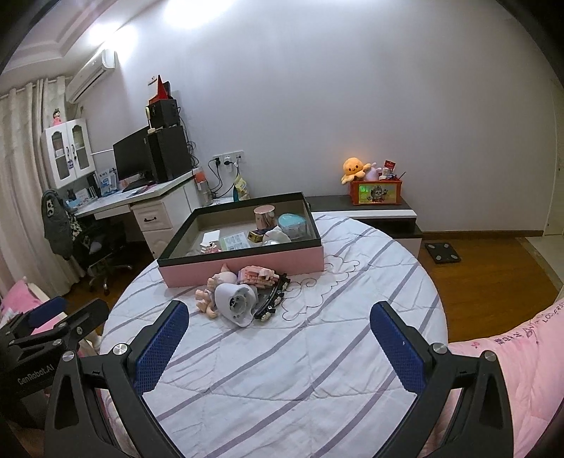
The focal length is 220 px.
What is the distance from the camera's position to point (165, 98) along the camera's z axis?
111.1cm

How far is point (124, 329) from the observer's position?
0.265 m

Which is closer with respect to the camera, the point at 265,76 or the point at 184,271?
the point at 184,271

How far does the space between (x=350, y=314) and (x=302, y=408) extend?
0.134m

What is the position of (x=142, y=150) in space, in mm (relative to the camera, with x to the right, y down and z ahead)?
(-1076, -727, 1374)

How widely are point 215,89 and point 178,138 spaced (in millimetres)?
443

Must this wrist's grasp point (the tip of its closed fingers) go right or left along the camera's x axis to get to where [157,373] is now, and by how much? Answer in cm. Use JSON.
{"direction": "left", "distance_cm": 5.1}

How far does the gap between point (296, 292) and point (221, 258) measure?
0.124 metres

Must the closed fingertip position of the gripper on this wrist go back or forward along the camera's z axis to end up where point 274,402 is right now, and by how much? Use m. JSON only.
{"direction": "forward", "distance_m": 0.042}

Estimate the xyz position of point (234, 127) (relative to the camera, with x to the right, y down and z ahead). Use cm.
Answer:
(-30.2, -80.8, 136.1)

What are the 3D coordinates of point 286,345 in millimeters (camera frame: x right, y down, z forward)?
(10, 120, 233)

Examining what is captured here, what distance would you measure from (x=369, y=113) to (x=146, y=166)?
1.696 meters

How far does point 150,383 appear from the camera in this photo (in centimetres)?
6.1

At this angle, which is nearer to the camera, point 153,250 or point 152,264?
point 152,264

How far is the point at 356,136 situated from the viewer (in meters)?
1.257

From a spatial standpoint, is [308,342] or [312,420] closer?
[312,420]

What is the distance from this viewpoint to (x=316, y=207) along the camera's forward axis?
1.327m

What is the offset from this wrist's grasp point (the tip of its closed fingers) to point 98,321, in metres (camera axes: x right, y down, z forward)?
(-0.128, 0.020, -0.023)

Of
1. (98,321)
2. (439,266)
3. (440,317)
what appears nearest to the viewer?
(98,321)

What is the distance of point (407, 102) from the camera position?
3.421ft

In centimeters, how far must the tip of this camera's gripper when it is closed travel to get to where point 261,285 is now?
17.7

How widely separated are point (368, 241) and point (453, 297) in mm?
1122

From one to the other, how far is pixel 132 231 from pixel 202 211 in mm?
2061

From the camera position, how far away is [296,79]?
112.2cm

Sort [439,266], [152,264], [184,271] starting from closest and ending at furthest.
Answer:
[184,271], [152,264], [439,266]

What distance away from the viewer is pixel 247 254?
326 mm

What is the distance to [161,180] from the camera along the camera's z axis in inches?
50.87
